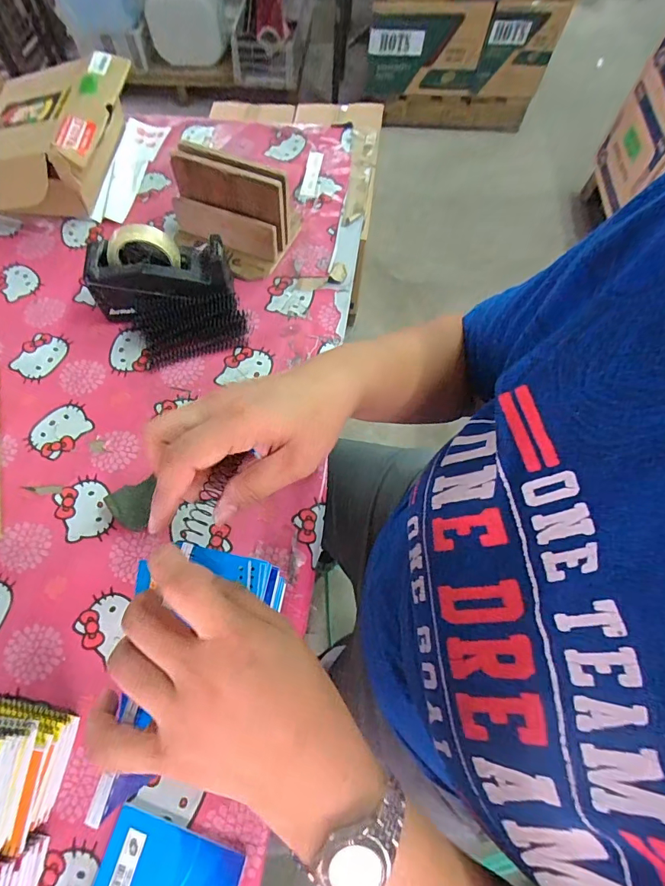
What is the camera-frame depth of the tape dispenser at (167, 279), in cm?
63.1
